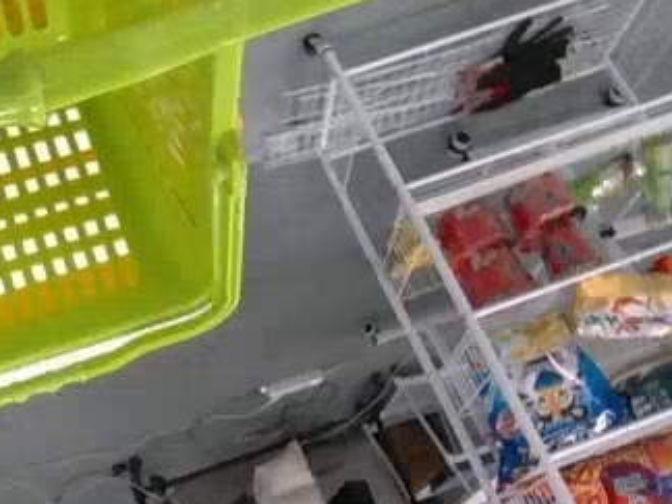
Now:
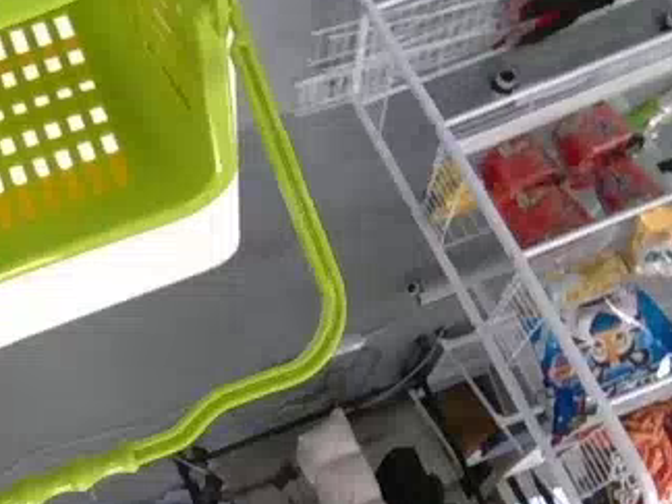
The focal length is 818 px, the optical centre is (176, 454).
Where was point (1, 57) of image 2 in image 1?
[22, 165]
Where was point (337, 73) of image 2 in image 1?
[305, 130]
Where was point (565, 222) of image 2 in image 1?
[513, 284]
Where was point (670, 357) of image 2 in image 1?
[607, 414]
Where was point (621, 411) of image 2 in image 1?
[561, 463]
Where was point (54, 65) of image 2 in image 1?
[73, 174]
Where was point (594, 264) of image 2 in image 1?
[539, 325]
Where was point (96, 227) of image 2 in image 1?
[107, 323]
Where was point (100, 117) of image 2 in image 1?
[113, 223]
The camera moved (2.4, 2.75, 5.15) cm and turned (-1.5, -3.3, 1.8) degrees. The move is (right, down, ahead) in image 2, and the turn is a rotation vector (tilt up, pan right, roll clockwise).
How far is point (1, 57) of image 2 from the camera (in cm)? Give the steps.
Match in image 1: (22, 165)
Lens distortion: small
With the camera's turn undone = (22, 165) rotated by (1.5, 3.3, -1.8) degrees = (60, 148)
Disparity in y = 148 − 57 = 91 px
Pixels from centre = 148 − 454 = -306 px
Depth = (focal length × move down − pixels from centre × move ahead) / disparity = (818 × 2.75 − (-306) × 5.15) / 91 = (2249.5 − (-1575.9)) / 91 = 3825.4 / 91 = 42.0 cm
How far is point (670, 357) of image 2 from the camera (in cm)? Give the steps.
Match in image 1: (607, 414)
Lens distortion: small
With the camera's turn undone = (607, 414) rotated by (1.5, 3.3, -1.8) degrees = (668, 376)
Disparity in y = 376 − 357 = 19 px
Pixels from centre = 376 − 454 = -78 px
Depth = (focal length × move down − pixels from centre × move ahead) / disparity = (818 × 2.75 − (-78) × 5.15) / 19 = (2249.5 − (-401.7)) / 19 = 2651.2 / 19 = 139.5 cm
